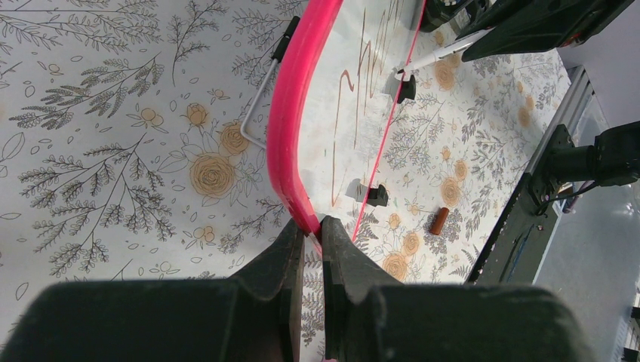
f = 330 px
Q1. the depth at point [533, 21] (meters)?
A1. ~0.252 meters

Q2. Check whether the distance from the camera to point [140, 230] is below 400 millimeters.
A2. yes

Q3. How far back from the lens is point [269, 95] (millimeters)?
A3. ~324 millimeters

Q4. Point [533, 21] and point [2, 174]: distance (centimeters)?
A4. ~40.2 centimeters

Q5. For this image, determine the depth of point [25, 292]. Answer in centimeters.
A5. ~21.7 centimeters

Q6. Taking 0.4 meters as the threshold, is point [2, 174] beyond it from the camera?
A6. no

